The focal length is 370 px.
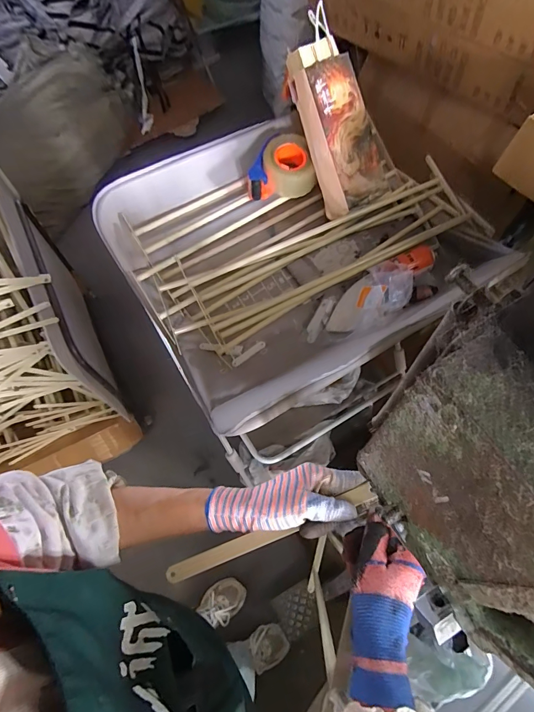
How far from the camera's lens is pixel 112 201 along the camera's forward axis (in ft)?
3.116

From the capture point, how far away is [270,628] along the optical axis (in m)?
1.219

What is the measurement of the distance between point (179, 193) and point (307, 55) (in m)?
0.399

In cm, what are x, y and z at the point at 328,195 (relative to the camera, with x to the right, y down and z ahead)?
(15.5, -37.2, 95.4)

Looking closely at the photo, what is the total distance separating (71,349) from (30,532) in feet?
3.027

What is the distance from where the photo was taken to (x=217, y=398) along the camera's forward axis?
2.588 ft

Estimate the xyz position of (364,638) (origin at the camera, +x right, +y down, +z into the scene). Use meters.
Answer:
(0.082, 0.235, 0.273)

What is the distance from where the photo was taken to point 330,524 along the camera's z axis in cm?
35.2

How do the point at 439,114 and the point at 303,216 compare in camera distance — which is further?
the point at 439,114

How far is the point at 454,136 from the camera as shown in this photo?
120.9 centimetres

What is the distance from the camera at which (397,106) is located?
1.313 metres

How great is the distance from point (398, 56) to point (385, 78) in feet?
0.320

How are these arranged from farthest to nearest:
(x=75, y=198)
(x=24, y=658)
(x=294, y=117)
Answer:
1. (x=75, y=198)
2. (x=294, y=117)
3. (x=24, y=658)

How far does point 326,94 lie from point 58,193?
1885mm

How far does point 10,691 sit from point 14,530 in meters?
0.131

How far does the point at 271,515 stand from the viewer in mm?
340

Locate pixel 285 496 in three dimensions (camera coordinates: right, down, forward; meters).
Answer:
(0.020, 0.140, 0.346)

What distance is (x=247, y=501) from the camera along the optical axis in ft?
1.166

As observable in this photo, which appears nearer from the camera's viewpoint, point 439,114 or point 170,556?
point 439,114

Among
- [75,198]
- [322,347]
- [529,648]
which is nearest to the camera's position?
[529,648]

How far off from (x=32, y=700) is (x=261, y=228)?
39.20 inches

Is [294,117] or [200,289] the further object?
[294,117]

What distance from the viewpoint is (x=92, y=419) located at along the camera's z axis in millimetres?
1376
